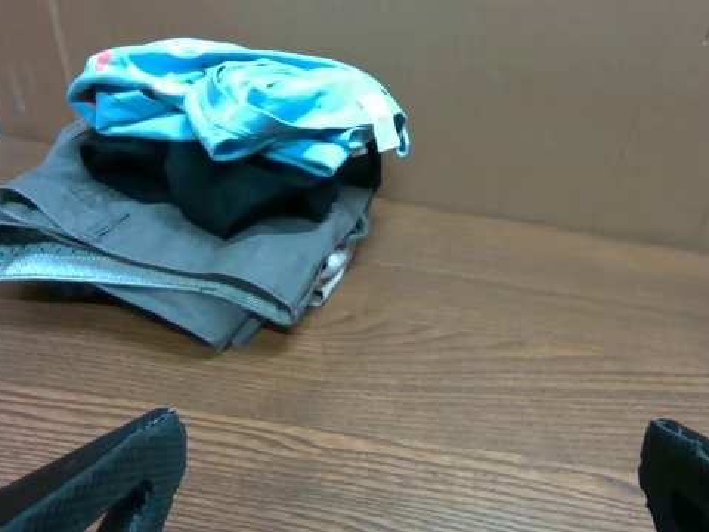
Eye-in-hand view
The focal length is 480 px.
> The gripper should steer clear of the small white tag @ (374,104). Does that mean moving down or up in the image?
A: down
B: up
A
> Hey, can you tell whether the gripper is left or right of the small white tag in this picture?
A: right
B: left
A
> Keeping the fabric @ (232,192) where it is, which way must the grey garment @ (55,228) be moved to reach it, right or left?
A: left
B: right
B
> In the camera image, which side of the light blue garment @ (288,105) is the hand on: right or left?
A: left
B: right
B
> which way does the small white tag move in the image to get to the grey garment @ (55,228), up or down?
A: up
B: down
B
